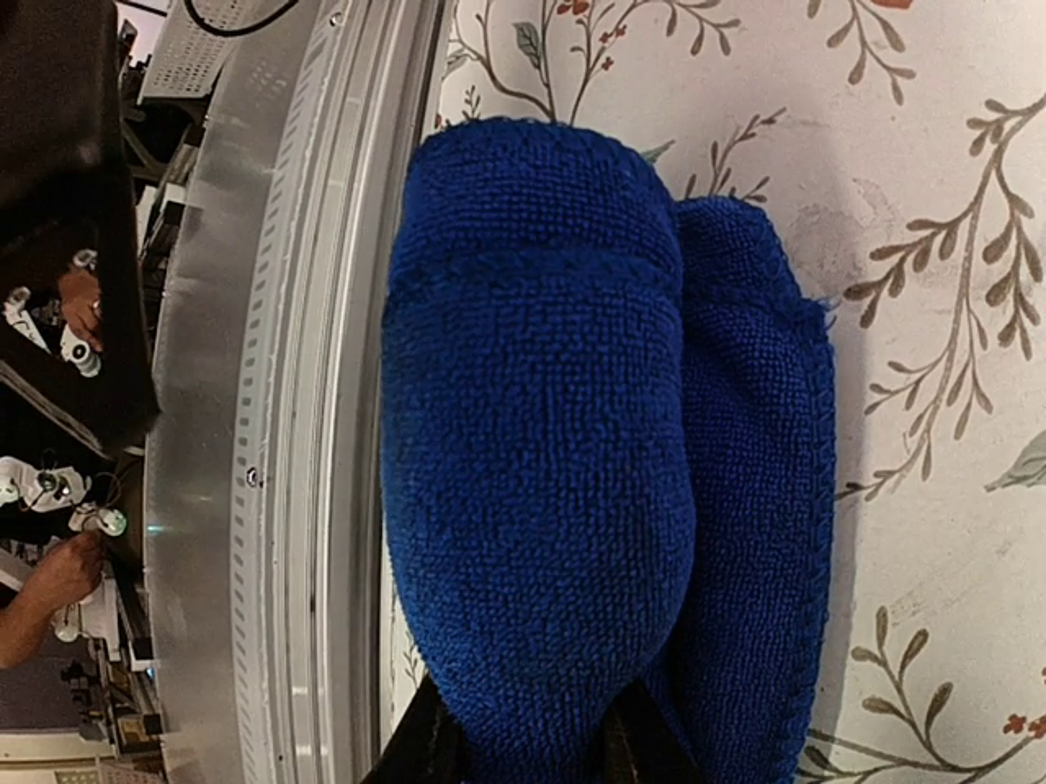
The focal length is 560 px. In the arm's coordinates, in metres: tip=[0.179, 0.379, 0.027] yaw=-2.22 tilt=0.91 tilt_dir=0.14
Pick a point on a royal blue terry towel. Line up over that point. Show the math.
Royal blue terry towel: pixel (535, 474)
Spot straight below the gripper: (613, 640)
Error right in the image: about 0.024 m (as if seen from straight overhead; perspective puts the point's pixel left of the landing spot)
Error up in the image: about 0.037 m
Image right, in the arm's axes = (cos(yaw), sin(yaw)) = (cos(-2.22), sin(-2.22)) = (-0.605, -0.797)
Image up, in the arm's axes = (-sin(yaw), cos(yaw)) = (0.797, -0.605)
Move = error right * image right + error up * image up = 0.024 * (-0.605, -0.797) + 0.037 * (0.797, -0.605) = (0.015, -0.042) m
Target = tip + move = (0.179, 0.379) + (0.015, -0.042) = (0.194, 0.337) m
Length of the move = sqrt(0.015^2 + (-0.042)^2) = 0.045 m
Lined up to begin with (within 0.02 m)? 0.045 >= 0.02, so no
